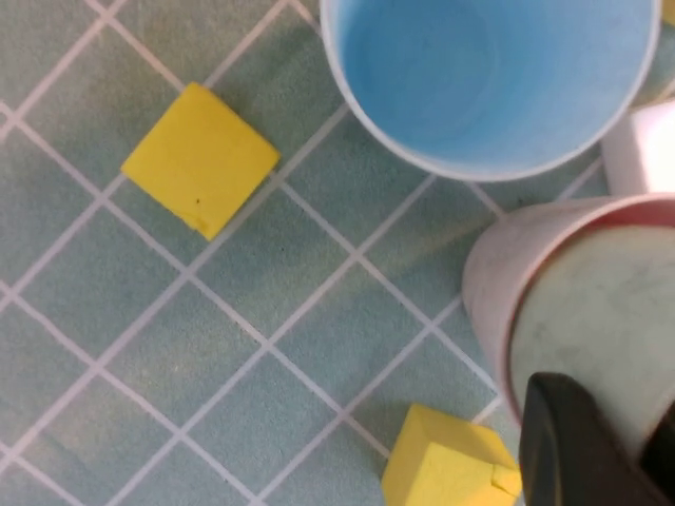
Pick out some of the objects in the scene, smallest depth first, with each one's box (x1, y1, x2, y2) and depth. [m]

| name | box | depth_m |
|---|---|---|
| yellow block | [121, 83, 279, 240] | 0.199 |
| white block | [601, 100, 675, 195] | 0.214 |
| yellow block | [382, 405, 522, 506] | 0.214 |
| blue cup | [321, 0, 660, 181] | 0.231 |

